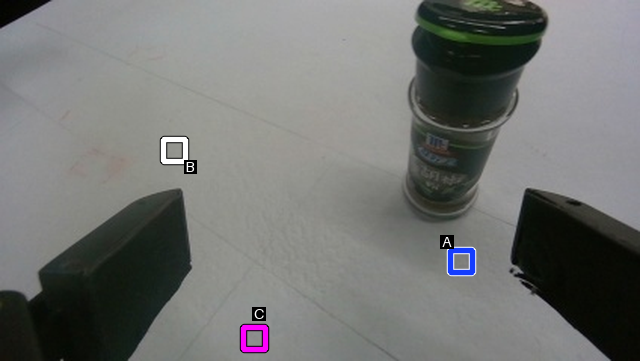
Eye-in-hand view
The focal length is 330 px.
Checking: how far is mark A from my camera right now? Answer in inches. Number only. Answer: 6.8
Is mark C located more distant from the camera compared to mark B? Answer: Nope
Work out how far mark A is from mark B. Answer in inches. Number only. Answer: 8.6
